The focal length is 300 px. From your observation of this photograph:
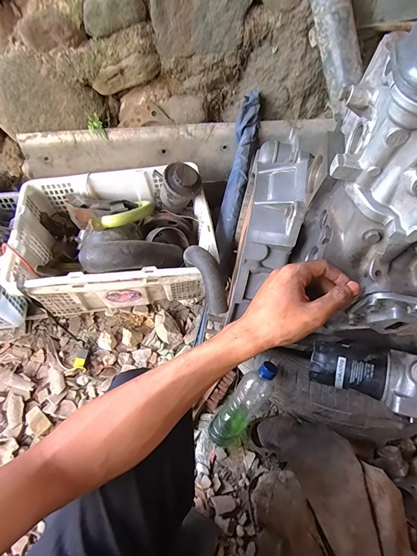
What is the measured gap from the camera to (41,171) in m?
0.86

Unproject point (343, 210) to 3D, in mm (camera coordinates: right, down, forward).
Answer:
(159, -80, 356)

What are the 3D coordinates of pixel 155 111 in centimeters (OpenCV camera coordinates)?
(-14.0, -44.6, 80.4)

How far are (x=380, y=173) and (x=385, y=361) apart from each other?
0.29m

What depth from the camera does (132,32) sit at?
0.70m

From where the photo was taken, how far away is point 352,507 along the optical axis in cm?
48.6

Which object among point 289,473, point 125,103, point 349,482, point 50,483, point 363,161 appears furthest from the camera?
point 125,103

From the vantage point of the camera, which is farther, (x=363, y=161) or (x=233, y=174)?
(x=233, y=174)

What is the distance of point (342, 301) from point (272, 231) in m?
0.17

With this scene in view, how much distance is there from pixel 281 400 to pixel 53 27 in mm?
969

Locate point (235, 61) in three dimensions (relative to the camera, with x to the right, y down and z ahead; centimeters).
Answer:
(6.7, -54.8, 76.3)

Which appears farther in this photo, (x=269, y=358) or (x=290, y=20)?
(x=290, y=20)

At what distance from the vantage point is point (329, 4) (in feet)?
2.07

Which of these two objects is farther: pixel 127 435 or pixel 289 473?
pixel 289 473

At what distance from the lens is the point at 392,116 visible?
262 millimetres

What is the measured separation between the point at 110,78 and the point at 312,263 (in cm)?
73.4

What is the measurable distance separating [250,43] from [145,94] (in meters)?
0.29

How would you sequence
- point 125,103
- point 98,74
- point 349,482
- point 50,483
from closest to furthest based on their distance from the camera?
1. point 50,483
2. point 349,482
3. point 98,74
4. point 125,103

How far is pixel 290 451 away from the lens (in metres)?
0.54

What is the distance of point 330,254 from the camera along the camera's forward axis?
1.223ft

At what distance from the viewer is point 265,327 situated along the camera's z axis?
0.996 ft

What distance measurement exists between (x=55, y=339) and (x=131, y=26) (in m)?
0.80

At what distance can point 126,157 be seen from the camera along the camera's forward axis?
2.782 feet
